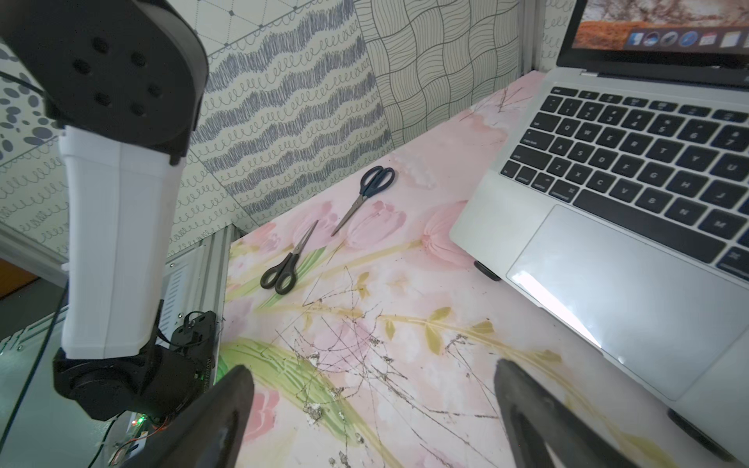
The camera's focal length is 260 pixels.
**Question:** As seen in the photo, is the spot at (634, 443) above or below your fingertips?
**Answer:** Below

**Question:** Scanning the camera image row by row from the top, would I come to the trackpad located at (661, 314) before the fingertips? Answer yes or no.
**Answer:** Yes

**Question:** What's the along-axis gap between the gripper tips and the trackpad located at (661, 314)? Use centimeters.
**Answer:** 9.0

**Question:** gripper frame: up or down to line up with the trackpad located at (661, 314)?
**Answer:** down

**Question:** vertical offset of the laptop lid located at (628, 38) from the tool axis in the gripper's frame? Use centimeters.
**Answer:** 12.7 up

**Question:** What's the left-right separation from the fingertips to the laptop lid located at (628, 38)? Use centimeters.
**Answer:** 23.4 right

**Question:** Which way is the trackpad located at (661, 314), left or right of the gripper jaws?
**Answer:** right

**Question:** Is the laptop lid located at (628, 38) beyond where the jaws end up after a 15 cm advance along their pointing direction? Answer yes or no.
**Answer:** Yes

